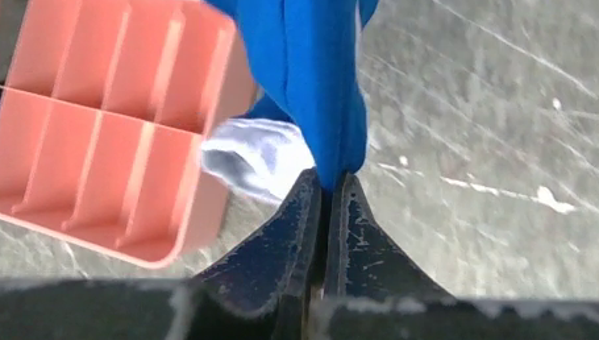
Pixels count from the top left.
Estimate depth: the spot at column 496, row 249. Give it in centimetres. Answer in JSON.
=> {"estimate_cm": 48.1}
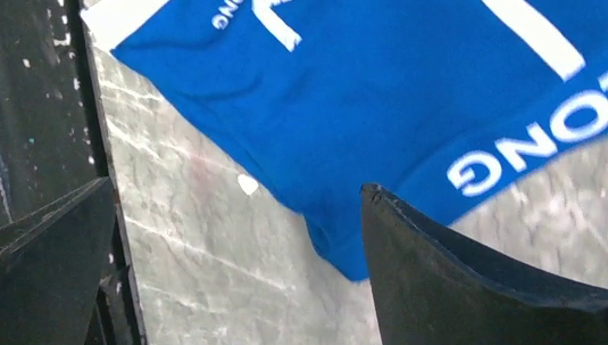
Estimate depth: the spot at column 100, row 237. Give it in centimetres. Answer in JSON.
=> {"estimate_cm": 13.5}
